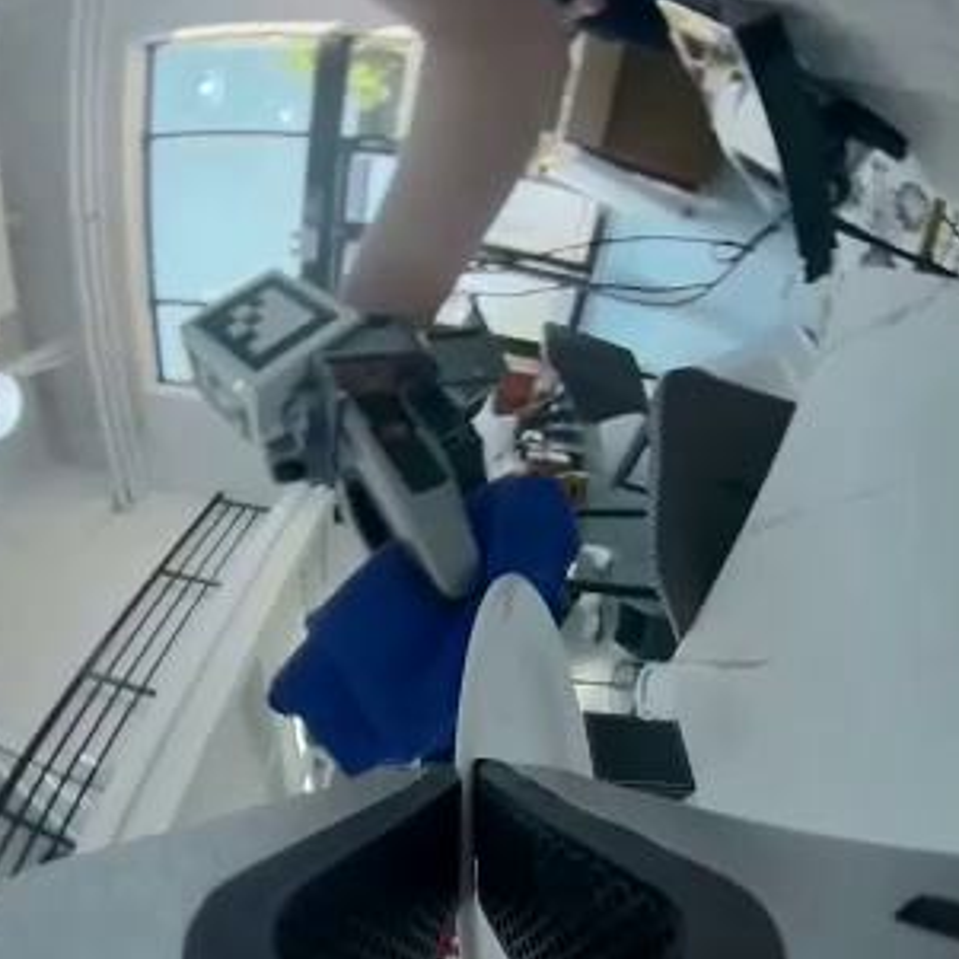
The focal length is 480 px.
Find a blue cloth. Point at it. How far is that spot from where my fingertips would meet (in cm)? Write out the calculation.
Where the fingertips would meet: at (485, 750), depth ≈ 11.0 cm
Blue cloth: at (377, 673), depth ≈ 17.4 cm
Ahead = object depth - fingertip depth = 17.4 - 11.0 = 6.4 cm
Right of the fingertips ≈ -3.6 cm
Down from the fingertips ≈ 0.1 cm
Total distance = √(ahead² + right² + down²) = √(6.4² + (-3.6)² + 0.1²) = 7.3 cm
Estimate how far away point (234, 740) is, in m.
3.50
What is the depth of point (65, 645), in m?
3.66
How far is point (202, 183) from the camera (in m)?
3.69
